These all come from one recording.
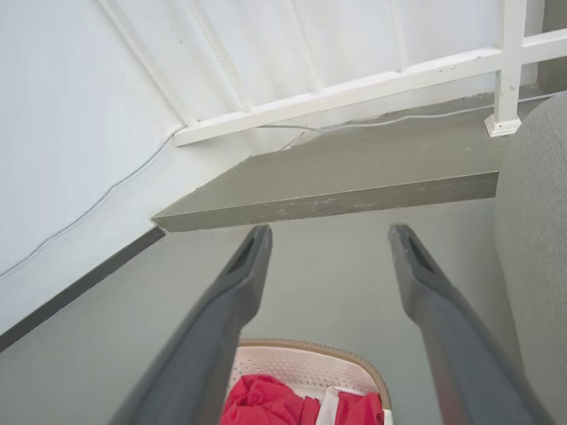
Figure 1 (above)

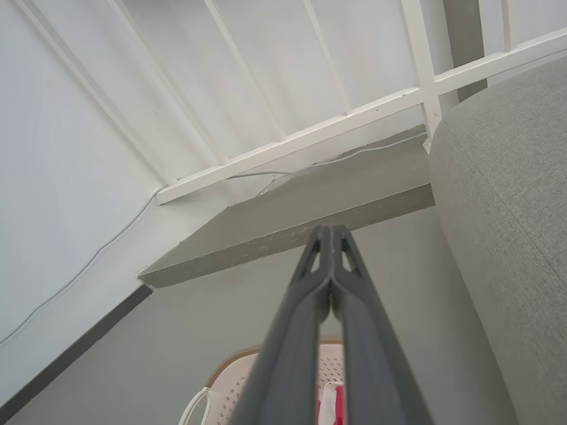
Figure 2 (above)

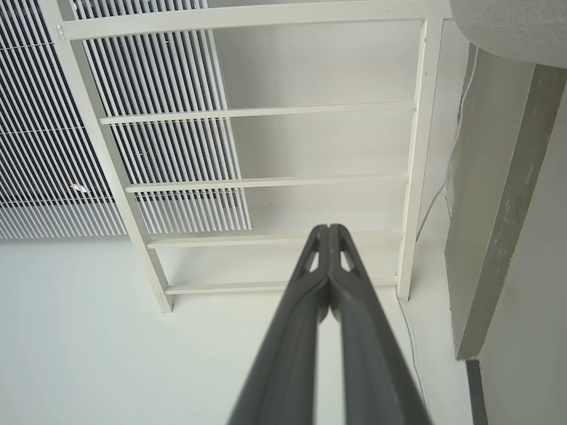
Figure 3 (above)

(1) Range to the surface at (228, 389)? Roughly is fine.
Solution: 994 mm
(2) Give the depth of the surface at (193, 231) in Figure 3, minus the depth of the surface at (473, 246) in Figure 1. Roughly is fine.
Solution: 506 mm
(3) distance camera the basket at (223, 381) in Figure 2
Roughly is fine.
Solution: 486 mm
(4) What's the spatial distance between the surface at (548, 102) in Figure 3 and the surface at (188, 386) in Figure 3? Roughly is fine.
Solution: 1254 mm
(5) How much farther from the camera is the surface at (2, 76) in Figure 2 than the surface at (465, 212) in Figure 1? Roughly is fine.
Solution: 144 mm
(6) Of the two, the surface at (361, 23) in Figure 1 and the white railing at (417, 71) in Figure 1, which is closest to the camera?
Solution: the white railing at (417, 71) in Figure 1
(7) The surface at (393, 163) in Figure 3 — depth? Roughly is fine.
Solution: 1004 mm
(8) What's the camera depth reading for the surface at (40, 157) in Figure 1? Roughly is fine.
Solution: 772 mm
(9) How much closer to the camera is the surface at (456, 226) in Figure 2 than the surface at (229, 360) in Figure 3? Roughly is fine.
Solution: 677 mm
